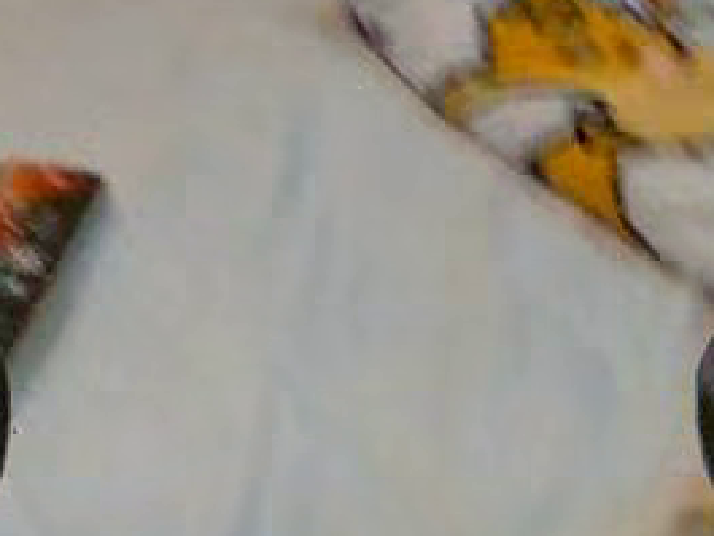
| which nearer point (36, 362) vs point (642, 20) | Point (36, 362). |
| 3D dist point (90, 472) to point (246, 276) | 4.8 inches. |
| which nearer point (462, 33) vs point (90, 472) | Point (90, 472). |
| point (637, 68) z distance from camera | 22.7 inches. |
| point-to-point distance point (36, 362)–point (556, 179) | 10.0 inches. |
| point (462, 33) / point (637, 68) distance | 3.8 inches. |
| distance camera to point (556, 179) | 20.3 inches. |
